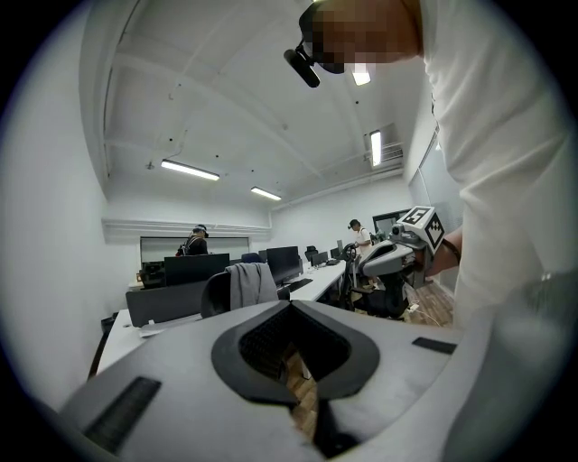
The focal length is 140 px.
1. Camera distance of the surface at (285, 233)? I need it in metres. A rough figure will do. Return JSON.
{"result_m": 5.72}
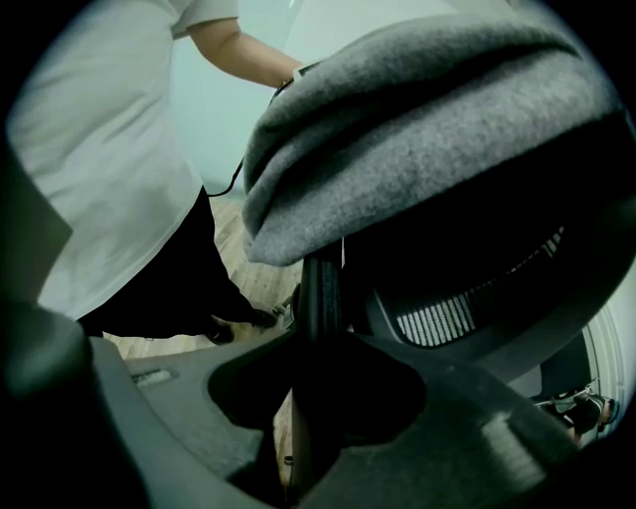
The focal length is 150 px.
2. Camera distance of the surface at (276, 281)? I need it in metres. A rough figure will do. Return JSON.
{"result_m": 1.23}
